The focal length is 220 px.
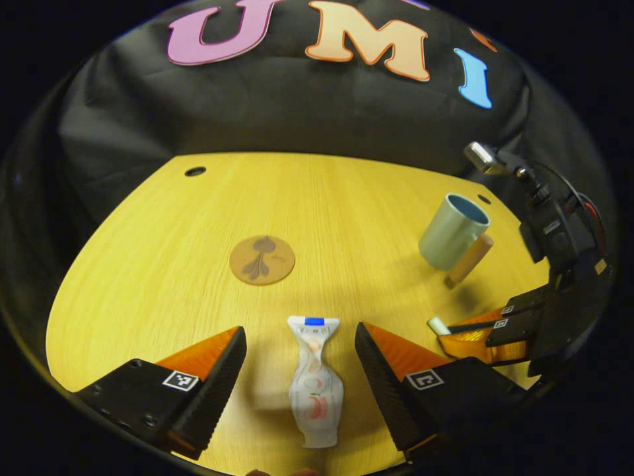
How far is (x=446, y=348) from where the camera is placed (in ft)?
0.547

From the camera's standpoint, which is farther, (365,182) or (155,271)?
(365,182)

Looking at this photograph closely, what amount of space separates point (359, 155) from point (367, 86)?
0.243 meters

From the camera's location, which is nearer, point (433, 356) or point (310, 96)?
point (433, 356)

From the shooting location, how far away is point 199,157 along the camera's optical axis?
0.488m

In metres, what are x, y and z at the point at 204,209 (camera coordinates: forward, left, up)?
(0.313, 0.186, 0.054)

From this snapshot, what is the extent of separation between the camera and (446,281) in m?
0.253

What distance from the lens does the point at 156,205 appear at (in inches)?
12.05

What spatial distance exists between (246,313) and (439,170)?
29.63 inches

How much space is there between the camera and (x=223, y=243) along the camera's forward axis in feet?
0.859

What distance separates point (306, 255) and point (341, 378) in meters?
0.168

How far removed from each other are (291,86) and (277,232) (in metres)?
0.435

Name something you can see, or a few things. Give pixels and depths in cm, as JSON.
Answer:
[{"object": "toothpaste", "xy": [316, 377], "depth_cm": 13.5}]

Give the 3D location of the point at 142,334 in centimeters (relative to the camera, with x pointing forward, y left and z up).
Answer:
(14.1, 18.0, -11.4)

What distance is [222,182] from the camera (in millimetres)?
391

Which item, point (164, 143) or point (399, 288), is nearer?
point (399, 288)

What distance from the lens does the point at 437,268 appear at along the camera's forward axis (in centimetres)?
27.0

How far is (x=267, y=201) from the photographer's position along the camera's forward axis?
351mm
